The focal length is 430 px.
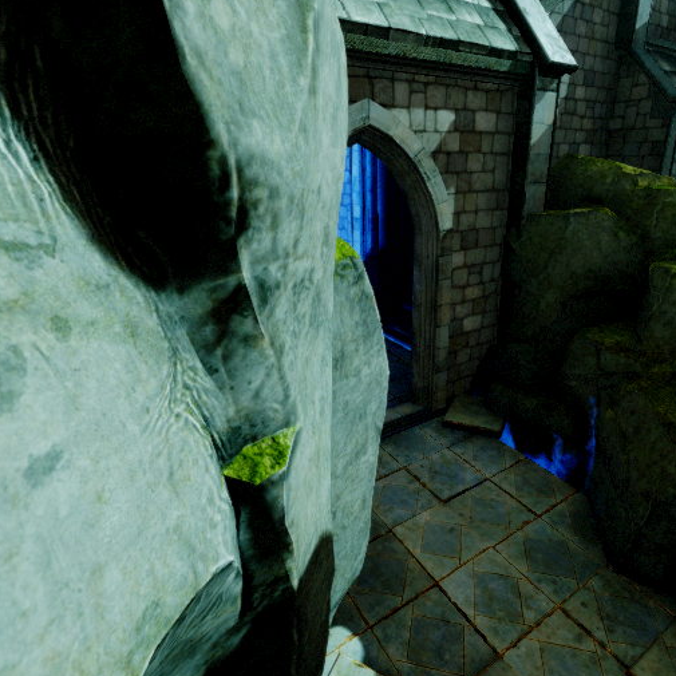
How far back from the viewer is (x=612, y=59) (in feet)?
32.7

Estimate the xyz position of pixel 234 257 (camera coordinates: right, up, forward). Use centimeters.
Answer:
(-30, 24, 126)

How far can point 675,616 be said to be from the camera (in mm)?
4618

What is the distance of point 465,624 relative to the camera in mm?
4732

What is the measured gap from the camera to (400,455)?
7346mm

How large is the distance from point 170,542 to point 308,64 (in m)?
1.48

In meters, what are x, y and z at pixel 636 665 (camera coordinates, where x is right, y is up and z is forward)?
(2.85, -3.11, 4.18)

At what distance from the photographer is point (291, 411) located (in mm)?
1642

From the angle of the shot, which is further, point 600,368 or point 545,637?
point 600,368

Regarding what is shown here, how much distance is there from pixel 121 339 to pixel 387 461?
21.5 feet

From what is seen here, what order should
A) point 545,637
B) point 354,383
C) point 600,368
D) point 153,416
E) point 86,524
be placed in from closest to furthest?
point 86,524 → point 153,416 → point 354,383 → point 545,637 → point 600,368

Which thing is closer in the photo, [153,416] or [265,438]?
[153,416]

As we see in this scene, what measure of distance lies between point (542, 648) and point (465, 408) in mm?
4135

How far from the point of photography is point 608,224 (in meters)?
6.89

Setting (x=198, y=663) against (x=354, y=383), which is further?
(x=354, y=383)

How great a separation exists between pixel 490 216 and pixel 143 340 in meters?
7.62

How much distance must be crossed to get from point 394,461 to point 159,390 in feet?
21.2

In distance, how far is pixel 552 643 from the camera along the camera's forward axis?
14.7ft

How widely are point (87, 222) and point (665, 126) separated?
501 inches

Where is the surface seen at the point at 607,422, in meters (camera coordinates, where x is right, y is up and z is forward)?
(3.83, -1.18, 5.99)

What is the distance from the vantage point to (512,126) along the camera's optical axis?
7.23m

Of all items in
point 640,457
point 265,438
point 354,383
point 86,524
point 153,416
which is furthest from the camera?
point 640,457

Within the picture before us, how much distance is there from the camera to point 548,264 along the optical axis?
7300mm
